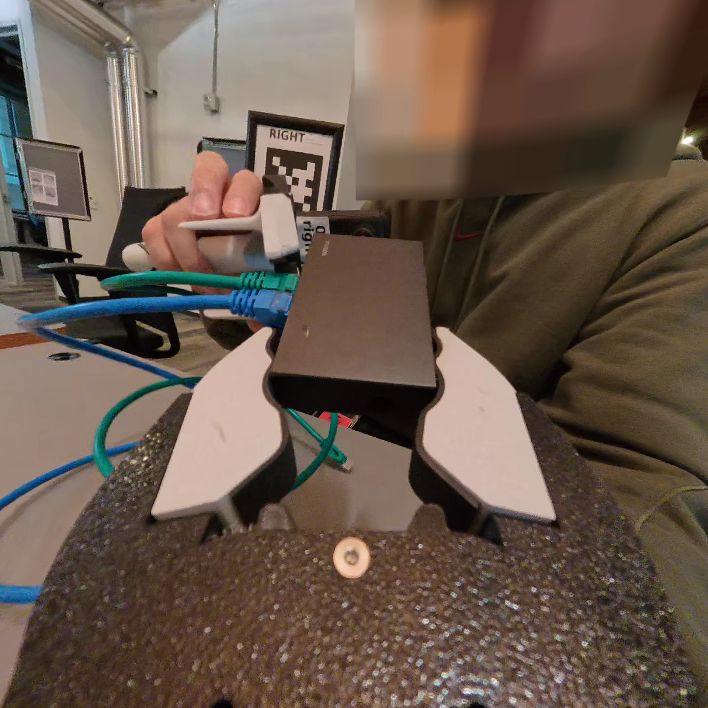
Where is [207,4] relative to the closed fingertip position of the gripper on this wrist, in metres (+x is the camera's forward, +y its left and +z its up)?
(2.438, 1.276, 3.025)

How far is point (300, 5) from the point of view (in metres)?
2.34

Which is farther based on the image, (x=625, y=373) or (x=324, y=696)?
(x=625, y=373)

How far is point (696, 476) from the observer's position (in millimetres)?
221

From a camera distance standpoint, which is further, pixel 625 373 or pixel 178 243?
pixel 625 373

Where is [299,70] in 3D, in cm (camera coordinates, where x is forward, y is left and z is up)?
(244.0, 44.4, 232.5)

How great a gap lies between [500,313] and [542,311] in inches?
1.66

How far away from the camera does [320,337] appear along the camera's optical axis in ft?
0.34

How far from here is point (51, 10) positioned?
2369 mm

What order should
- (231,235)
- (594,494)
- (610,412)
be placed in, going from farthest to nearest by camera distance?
1. (610,412)
2. (231,235)
3. (594,494)

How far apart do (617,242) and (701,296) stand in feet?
0.28

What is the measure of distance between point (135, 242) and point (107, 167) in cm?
300.9

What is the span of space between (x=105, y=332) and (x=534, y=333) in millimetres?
1262

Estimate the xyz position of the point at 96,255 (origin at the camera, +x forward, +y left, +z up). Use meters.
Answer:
(3.245, 2.818, 1.077)

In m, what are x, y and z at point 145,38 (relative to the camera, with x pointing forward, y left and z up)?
(2.841, 1.998, 3.021)

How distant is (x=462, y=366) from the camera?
9.9cm

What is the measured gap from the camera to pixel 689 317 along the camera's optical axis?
257 millimetres

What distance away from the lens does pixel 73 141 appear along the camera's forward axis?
287.7cm

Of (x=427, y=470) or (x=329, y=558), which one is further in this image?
(x=427, y=470)

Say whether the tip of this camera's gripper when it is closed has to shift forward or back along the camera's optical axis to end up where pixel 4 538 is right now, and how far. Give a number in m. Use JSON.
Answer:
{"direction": "forward", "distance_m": 0.047}

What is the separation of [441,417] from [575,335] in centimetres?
32.0

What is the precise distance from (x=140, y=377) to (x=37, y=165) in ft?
5.74

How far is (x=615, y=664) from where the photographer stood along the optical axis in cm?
3.9

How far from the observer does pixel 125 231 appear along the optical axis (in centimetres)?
125.3

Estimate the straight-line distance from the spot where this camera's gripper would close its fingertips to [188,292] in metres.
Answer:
0.13

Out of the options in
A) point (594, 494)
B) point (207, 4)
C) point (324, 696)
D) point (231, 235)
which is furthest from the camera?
point (207, 4)

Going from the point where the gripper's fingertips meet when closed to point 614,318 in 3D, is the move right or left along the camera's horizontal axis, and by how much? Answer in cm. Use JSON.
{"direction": "right", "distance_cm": 25.4}
